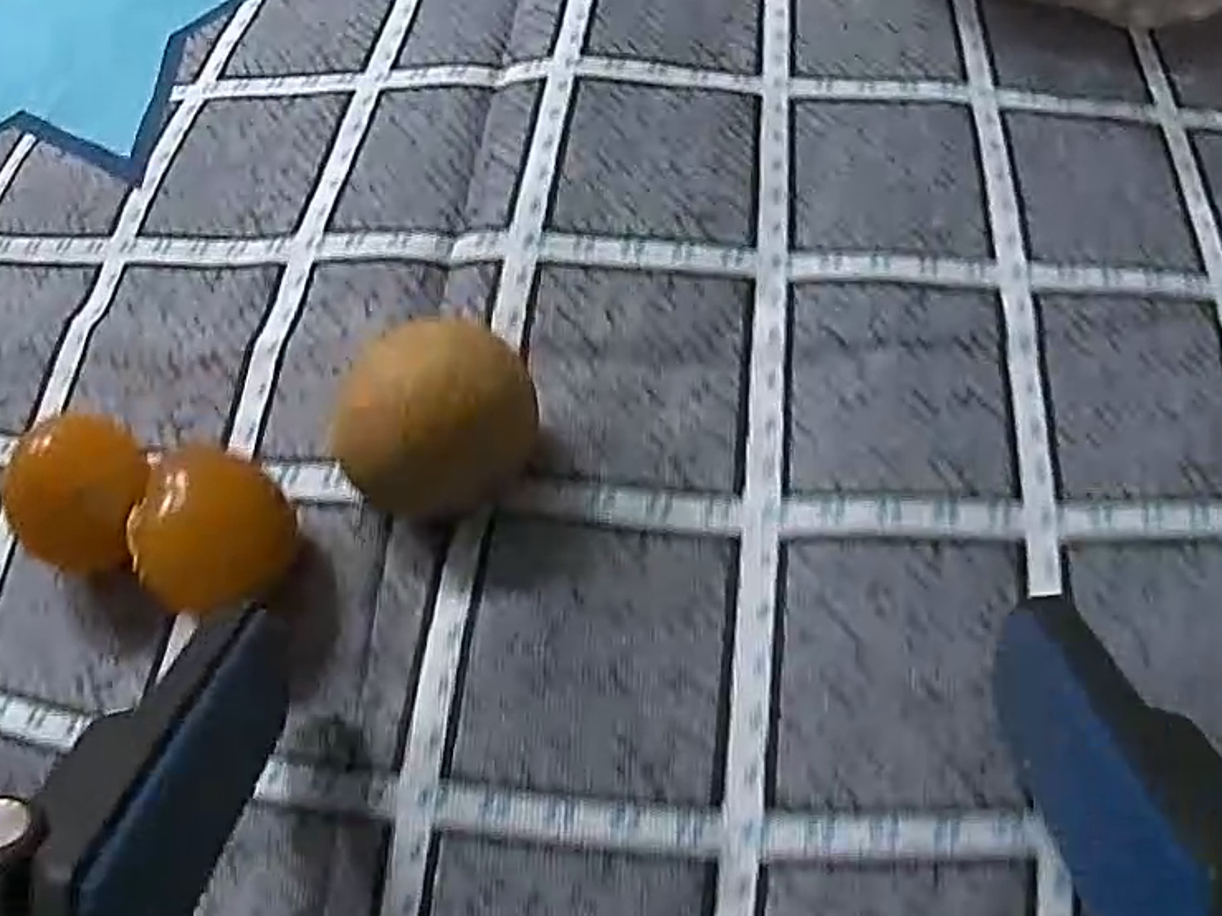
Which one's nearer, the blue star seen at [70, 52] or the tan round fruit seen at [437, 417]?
Between the tan round fruit seen at [437, 417] and the blue star seen at [70, 52], the nearer to the camera turns out to be the tan round fruit.
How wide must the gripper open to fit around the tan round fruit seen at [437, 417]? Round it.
Measured across, the tan round fruit seen at [437, 417] comes to 3 cm.
